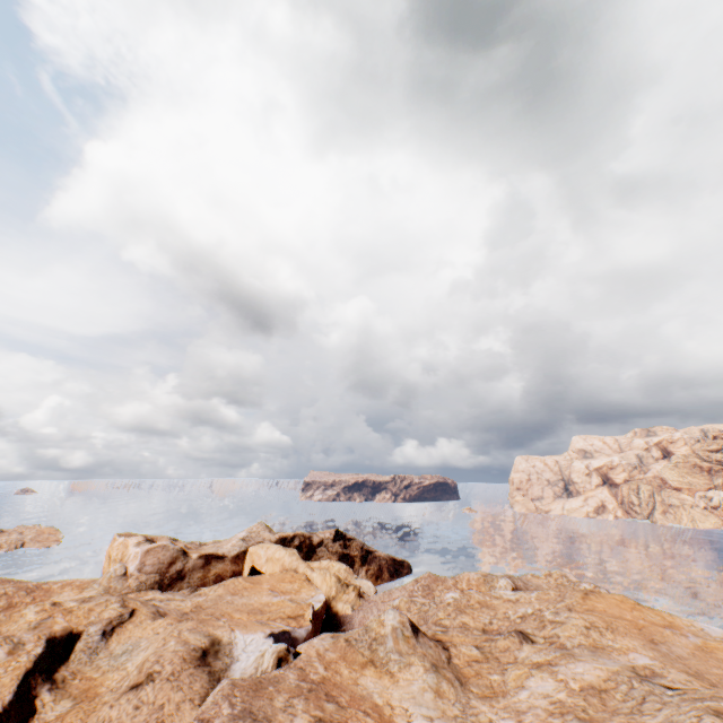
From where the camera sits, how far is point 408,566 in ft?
247

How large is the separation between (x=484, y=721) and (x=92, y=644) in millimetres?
25490

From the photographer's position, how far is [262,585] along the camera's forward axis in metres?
39.9

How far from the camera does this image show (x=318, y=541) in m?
65.1

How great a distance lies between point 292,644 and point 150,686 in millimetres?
9611

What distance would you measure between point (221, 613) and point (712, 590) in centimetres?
8911

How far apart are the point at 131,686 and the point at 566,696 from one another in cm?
2267

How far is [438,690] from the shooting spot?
19500 mm

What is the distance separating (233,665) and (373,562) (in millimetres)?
54304

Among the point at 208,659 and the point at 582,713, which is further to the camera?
the point at 208,659

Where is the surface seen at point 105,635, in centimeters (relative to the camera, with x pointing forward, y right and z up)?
(2556, -1809, -1937)

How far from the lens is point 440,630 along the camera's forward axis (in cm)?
2827

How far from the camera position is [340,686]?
19.1 meters

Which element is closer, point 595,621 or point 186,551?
point 595,621

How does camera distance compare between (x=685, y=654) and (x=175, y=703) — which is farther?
(x=685, y=654)

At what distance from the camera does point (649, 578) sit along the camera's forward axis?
7462 cm

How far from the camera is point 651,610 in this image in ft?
92.3

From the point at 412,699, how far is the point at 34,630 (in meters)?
25.0

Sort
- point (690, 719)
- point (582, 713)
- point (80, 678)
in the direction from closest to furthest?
point (690, 719) < point (582, 713) < point (80, 678)

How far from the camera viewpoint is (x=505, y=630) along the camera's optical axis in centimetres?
2653

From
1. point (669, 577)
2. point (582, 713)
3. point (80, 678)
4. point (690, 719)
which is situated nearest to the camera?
point (690, 719)

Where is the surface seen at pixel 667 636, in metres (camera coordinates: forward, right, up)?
(24.33, 20.56, -18.51)

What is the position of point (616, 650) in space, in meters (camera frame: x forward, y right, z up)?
(22.70, 16.00, -18.13)
